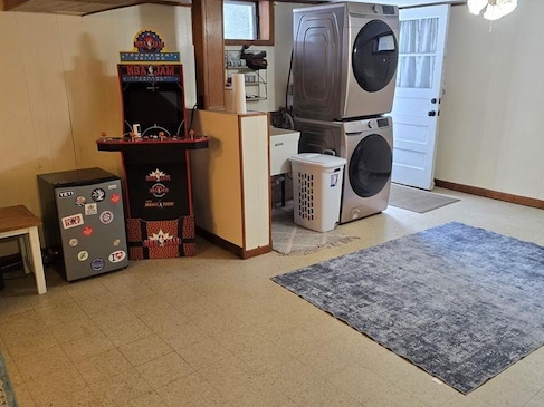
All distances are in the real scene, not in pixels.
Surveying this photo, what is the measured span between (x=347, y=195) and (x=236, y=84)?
161cm

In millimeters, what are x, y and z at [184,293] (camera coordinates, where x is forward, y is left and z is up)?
(3187, 600, -623)

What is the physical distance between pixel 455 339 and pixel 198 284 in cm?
172

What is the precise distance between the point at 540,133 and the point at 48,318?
492cm

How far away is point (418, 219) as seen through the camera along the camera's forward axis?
4699mm

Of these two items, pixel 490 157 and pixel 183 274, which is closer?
pixel 183 274

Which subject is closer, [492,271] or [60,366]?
[60,366]

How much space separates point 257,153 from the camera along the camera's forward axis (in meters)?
3.60

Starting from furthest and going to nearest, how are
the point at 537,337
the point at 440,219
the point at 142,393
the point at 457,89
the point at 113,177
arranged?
the point at 457,89
the point at 440,219
the point at 113,177
the point at 537,337
the point at 142,393

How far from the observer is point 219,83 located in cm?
393

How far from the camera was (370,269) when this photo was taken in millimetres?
3535

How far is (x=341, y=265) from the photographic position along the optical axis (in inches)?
142

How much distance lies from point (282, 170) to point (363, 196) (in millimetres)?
873

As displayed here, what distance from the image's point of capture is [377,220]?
15.4ft

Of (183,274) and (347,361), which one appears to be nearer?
(347,361)

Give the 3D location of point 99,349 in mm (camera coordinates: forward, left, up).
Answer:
(2566, 956, -813)

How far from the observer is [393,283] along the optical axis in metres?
3.29

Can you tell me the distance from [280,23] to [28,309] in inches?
148

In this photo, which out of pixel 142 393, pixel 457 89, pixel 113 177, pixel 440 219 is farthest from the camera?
pixel 457 89

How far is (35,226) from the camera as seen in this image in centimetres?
308

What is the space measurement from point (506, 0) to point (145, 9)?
110 inches

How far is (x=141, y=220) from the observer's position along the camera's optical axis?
3678mm

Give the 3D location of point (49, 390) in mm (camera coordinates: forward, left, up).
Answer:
(2240, 1080, -912)
